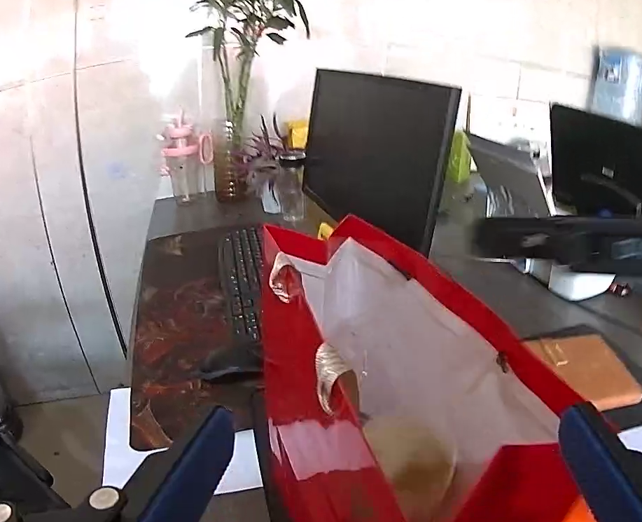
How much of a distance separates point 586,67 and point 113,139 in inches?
75.96

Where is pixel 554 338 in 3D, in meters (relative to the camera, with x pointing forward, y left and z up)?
(0.636, -0.388, -0.129)

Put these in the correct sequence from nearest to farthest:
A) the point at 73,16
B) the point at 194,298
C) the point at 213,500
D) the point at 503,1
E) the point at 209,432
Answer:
the point at 209,432 < the point at 213,500 < the point at 194,298 < the point at 73,16 < the point at 503,1

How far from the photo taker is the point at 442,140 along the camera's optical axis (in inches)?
21.11

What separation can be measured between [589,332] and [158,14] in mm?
1373

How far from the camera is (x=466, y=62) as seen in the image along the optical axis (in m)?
1.419

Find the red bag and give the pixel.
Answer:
[336, 472]

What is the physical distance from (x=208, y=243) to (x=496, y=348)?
884mm

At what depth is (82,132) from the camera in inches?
45.92

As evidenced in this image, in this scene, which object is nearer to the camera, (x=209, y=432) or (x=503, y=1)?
(x=209, y=432)

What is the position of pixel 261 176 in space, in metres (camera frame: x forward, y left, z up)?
(1.114, 0.160, 0.219)

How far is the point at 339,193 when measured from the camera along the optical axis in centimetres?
85.1

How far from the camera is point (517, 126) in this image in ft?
5.162

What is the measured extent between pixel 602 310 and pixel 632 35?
5.839 feet

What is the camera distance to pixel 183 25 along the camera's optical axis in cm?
111.5

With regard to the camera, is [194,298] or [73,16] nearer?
[194,298]

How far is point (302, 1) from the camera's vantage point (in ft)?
3.870

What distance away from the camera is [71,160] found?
119.0cm
